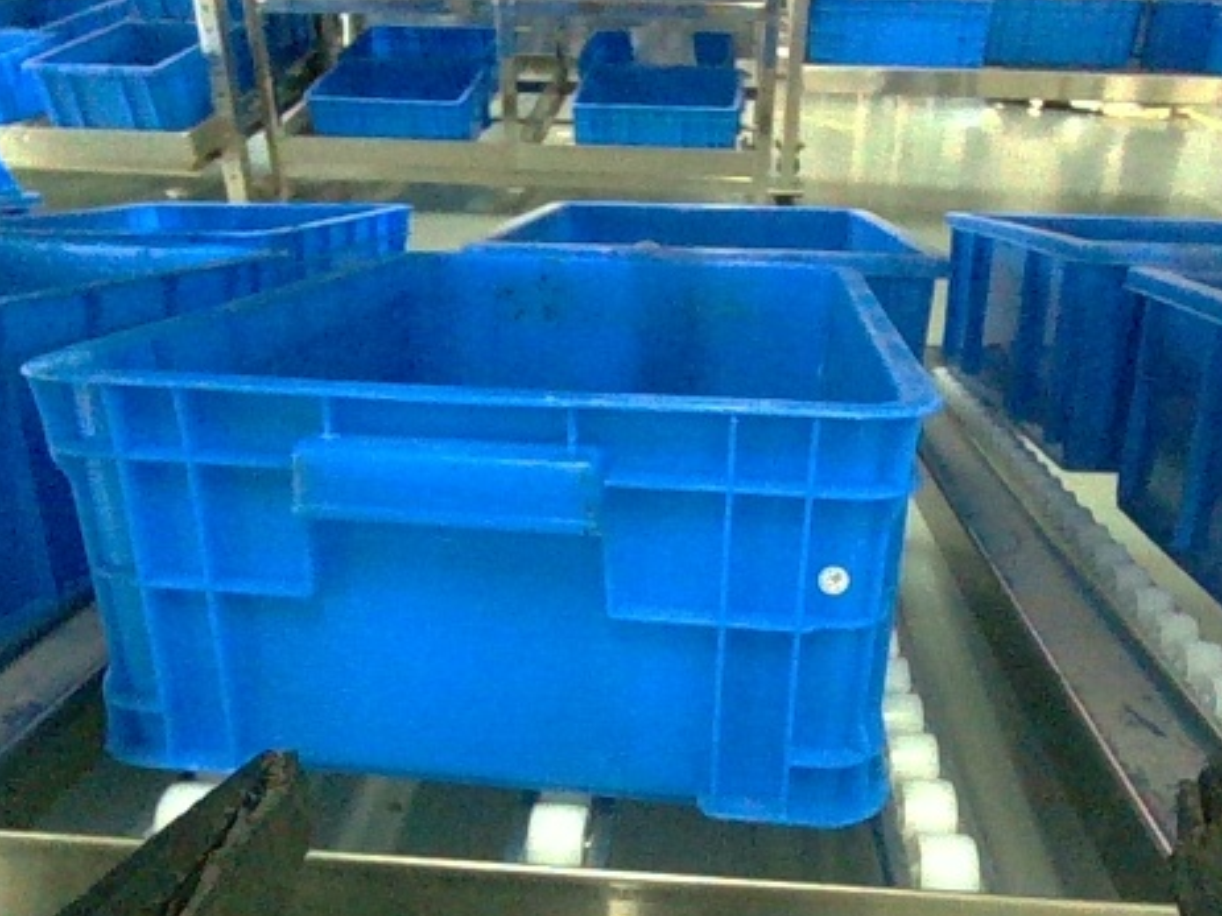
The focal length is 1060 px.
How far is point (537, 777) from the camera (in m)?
0.412
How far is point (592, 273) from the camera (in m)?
0.754
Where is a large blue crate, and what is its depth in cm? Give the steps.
Pixel: (492, 537)
Endpoints: (68, 474), (901, 552)
Apparent span = sqrt((901 - 68)**2 + (552 - 474)**2) = 837 px
Physical span ~ 30.0 cm
Depth = focal length * physical span / apparent span = 1060 * 30.0 / 837 = 38.0 cm
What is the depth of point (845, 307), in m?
0.616
